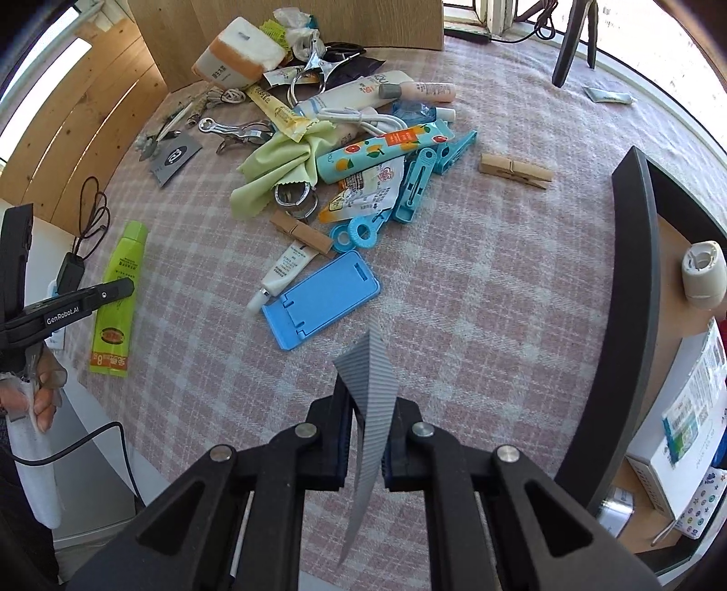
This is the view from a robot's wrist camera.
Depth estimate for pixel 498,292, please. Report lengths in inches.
Roughly 6.6 in.
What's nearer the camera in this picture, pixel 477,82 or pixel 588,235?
Pixel 588,235, it seems.
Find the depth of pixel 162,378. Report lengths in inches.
Depth: 8.1 in.
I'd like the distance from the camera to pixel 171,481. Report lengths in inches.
It's 7.1 in away.
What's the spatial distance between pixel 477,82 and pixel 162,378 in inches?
17.1 in
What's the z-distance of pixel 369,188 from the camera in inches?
Looks like 7.3 in.
